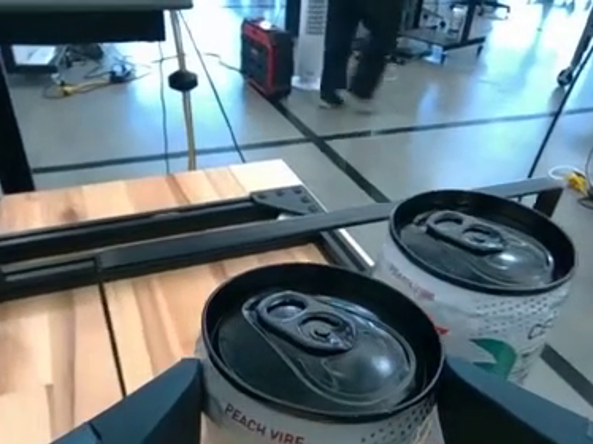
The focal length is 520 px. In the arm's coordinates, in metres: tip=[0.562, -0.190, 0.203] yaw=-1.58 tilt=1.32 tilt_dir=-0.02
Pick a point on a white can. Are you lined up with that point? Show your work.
White can: pixel (322, 414)
Spot straight below the gripper: (326, 375)
Offset right in the picture ≈ -0.003 m
Offset up in the picture ≈ -0.015 m
Picture right, in the arm's axes = (cos(yaw), sin(yaw)) = (cos(-1.58), sin(-1.58)) = (-0.009, -1.000)
Picture up, in the arm's axes = (-sin(yaw), cos(yaw)) = (1.000, -0.009)
Move = offset right * picture right + offset up * picture up = -0.003 * (-0.009, -1.000) + (-0.015) * (1.000, -0.009) = (-0.015, 0.003) m
New position = tip + move = (0.562, -0.190) + (-0.015, 0.003) = (0.547, -0.187) m
Distance to move = sqrt((-0.015)^2 + 0.003^2) = 0.015 m
Lined up (within 0.02 m)? 0.015 < 0.02, so yes
